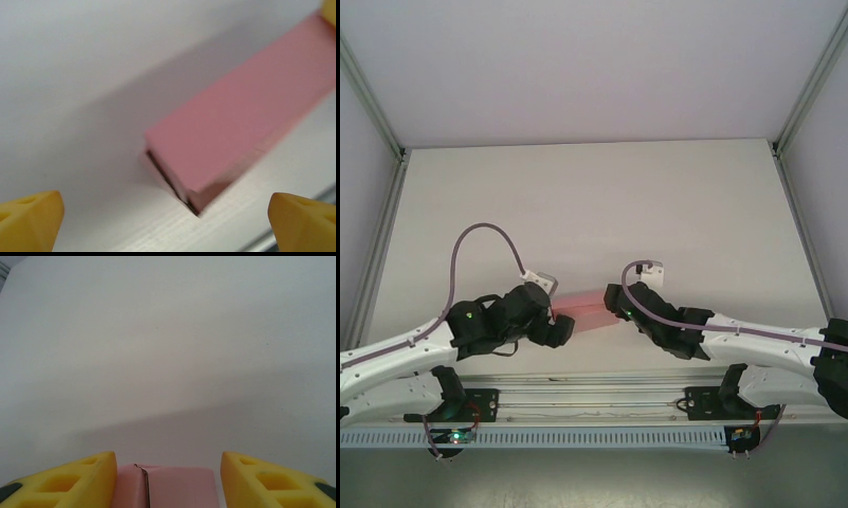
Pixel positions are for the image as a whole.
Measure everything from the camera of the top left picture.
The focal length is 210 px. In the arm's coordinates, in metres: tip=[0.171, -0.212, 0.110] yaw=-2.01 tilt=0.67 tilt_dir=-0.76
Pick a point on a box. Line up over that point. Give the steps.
Box: pixel (241, 126)
Spot straight below the gripper: (145, 182)
Error right in the image ≈ 0.038 m
Error up in the image ≈ 0.037 m
Image right, in the arm's axes = (cos(yaw), sin(yaw)) = (cos(-2.01), sin(-2.01)) = (-0.425, -0.905)
Image up, in the arm's axes = (-sin(yaw), cos(yaw)) = (0.905, -0.425)
Move = error right · image right + error up · image up = 0.038 · (-0.425, -0.905) + 0.037 · (0.905, -0.425) = (0.017, -0.050) m
Goal = tip + move = (0.171, -0.212) + (0.017, -0.050) = (0.188, -0.262) m
Length of the move = √(0.017² + (-0.050)²) = 0.053 m
Lined up to begin with (within 0.02 m)? 0.053 ≥ 0.02, so no
